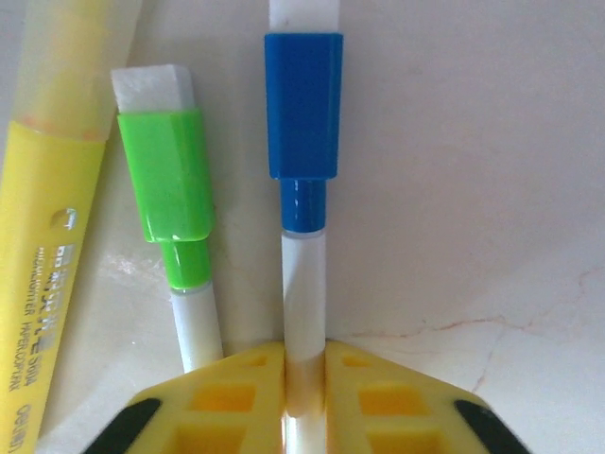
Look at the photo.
**If this photo were mirrored by mistake, on which side of the blue cap seen at (x=303, y=61) would the green cap seen at (x=164, y=148) appear, right or left?**
right

**If the image is revealed gradually from the bottom up, which of the blue cap seen at (x=303, y=61) or the green cap seen at (x=164, y=148) appears last?**
the blue cap

**After rotating the image a quarter turn to the left, would the green cap seen at (x=164, y=148) sit above or below the blue cap seen at (x=303, y=61)?**
below

